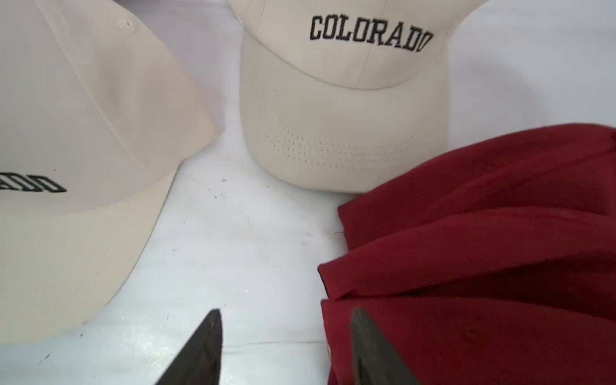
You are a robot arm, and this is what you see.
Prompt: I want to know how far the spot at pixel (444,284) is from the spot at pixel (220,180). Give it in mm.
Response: 160

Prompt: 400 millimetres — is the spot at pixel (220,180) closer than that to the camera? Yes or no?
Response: yes

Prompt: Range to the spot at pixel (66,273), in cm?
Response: 18.8

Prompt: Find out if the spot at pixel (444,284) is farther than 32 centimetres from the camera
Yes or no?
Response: no

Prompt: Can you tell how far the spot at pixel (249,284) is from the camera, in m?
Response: 0.201

